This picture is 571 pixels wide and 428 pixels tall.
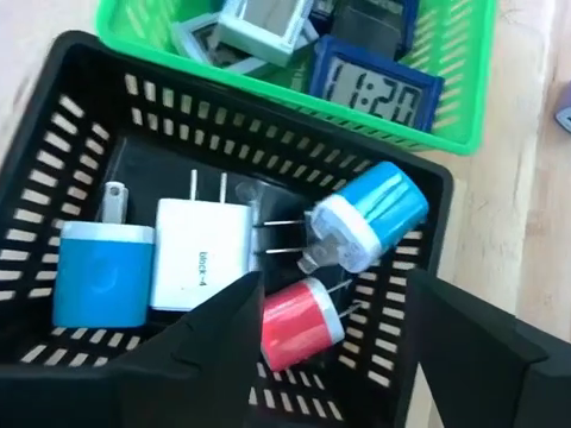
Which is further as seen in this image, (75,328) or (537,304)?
(537,304)

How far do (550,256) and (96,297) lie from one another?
9.81 inches

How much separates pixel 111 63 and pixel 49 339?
0.328 feet

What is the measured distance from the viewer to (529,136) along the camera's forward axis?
0.776ft

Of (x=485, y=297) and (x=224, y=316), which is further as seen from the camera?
(x=485, y=297)

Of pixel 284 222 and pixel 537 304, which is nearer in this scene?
pixel 284 222

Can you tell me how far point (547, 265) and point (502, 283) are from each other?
3.6cm

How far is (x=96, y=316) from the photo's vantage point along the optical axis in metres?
0.138

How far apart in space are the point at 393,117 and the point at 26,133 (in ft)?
0.469

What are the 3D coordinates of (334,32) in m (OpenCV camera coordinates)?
(0.023, -0.085, 0.180)

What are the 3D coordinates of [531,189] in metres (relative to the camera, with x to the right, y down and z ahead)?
(0.153, -0.015, 0.233)

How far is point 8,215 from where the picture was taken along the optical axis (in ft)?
0.407

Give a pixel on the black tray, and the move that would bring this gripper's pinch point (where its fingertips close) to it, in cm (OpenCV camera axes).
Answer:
(25, 226), offset (-10.2, -1.6, 2.3)

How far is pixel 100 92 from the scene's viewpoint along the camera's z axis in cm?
14.7

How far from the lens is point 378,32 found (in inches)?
7.29

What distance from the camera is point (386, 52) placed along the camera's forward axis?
18.6cm

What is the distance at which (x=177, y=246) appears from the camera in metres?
0.153

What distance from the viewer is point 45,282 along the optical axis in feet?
0.494
